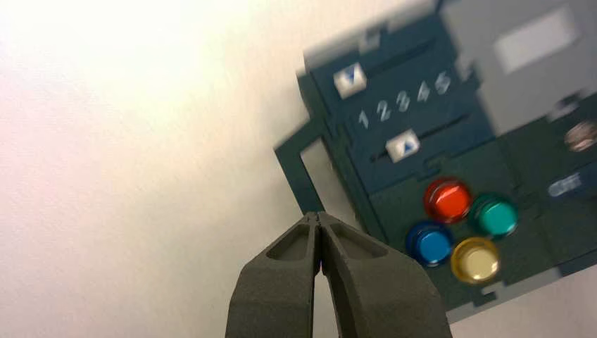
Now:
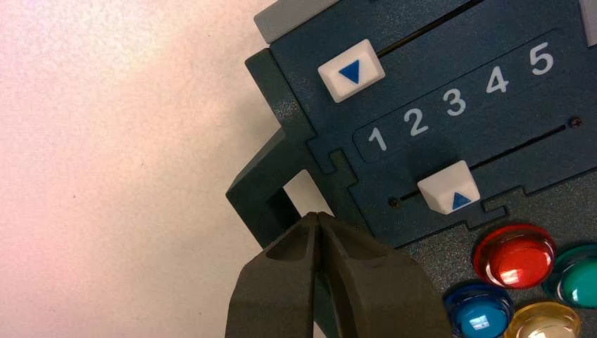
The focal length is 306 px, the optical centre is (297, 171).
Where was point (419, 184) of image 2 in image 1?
[386, 145]
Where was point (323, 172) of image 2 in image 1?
[332, 137]
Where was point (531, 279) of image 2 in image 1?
[460, 215]
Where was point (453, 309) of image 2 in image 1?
[414, 241]
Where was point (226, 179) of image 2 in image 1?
[254, 182]
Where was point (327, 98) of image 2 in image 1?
[338, 96]
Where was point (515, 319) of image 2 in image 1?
[456, 251]
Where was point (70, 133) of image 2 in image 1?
[147, 140]
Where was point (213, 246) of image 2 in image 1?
[234, 239]
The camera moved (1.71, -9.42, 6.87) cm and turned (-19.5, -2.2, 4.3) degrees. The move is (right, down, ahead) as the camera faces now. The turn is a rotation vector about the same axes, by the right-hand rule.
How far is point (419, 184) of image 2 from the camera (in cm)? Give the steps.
Match in image 1: (386, 145)
Lens distortion: small
With the camera's turn undone = (386, 145) rotated by (19.5, 2.2, -4.3) degrees = (402, 23)
Parallax in y = 23 - 184 = -161 px
Pixels from centre = 23 - 171 = -148 px
Depth = (focal length * move down - pixels from centre * move ahead) / parallax = (306 * (-9.42) - (-148) * 6.87) / (-161) = (-2882.52 - (-1016.76)) / (-161) = -1865.76 / (-161) = 11.6 cm
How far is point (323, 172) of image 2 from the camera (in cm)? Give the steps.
Match in image 1: (332, 137)
Lens distortion: small
With the camera's turn undone = (332, 137) rotated by (19.5, 2.2, -4.3) degrees = (341, 19)
Parallax in y = 19 - 172 = -153 px
Pixels from centre = 19 - 171 = -152 px
Depth = (focal length * move down - pixels from centre * move ahead) / parallax = (306 * (-9.42) - (-152) * 6.87) / (-153) = (-2882.52 - (-1044.24)) / (-153) = -1838.28 / (-153) = 12.0 cm
